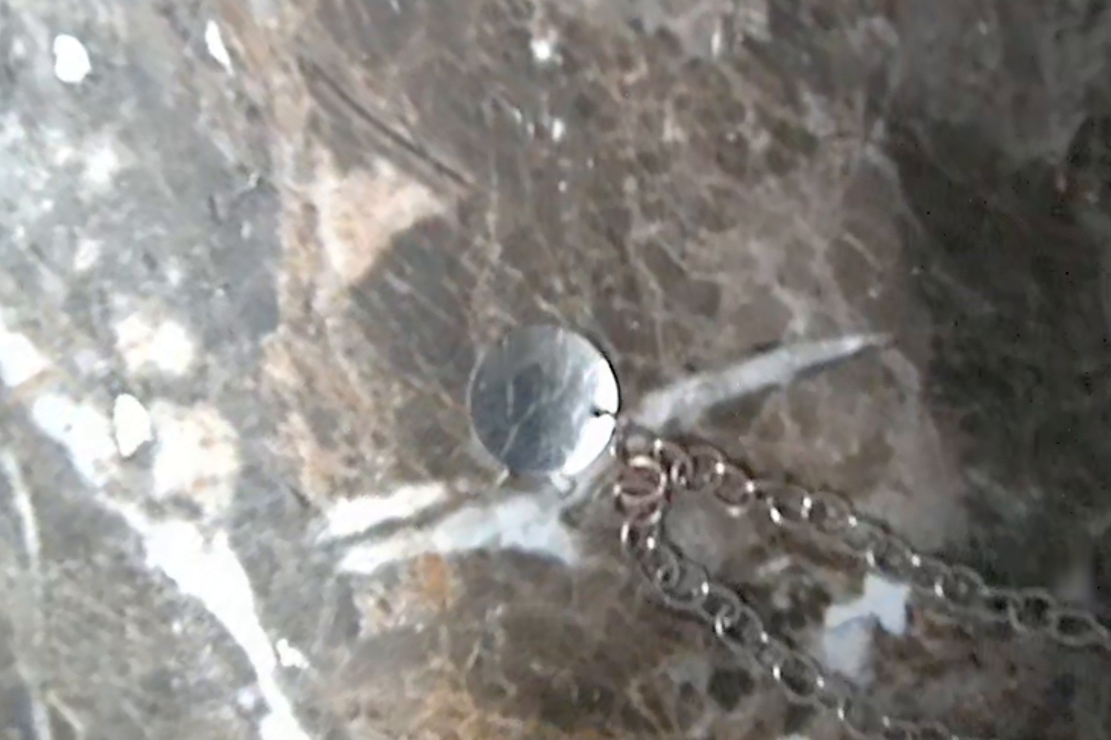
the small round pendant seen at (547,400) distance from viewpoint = 5 inches
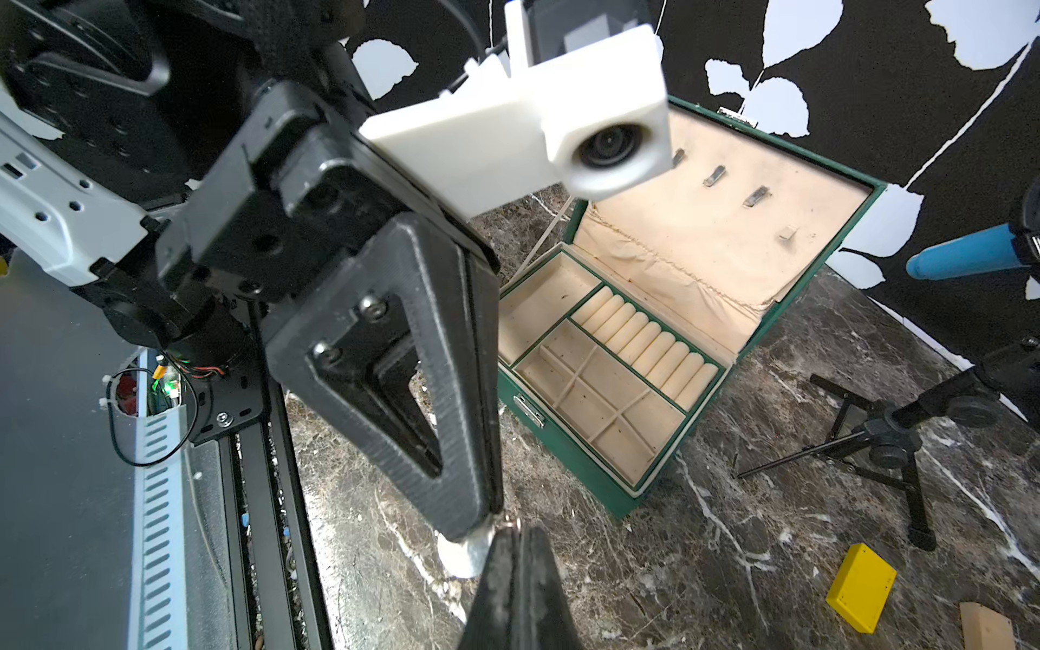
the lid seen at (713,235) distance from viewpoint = 13 inches
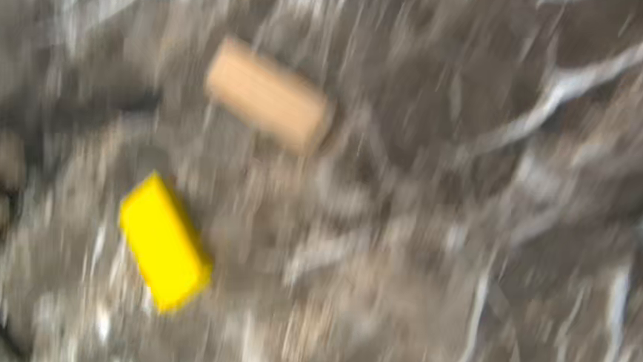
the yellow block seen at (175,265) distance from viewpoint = 10 inches
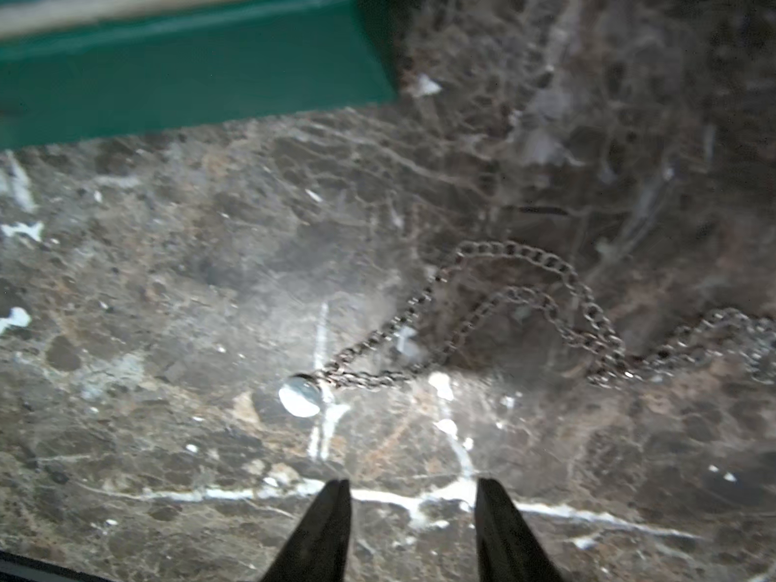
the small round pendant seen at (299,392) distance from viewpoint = 6 inches
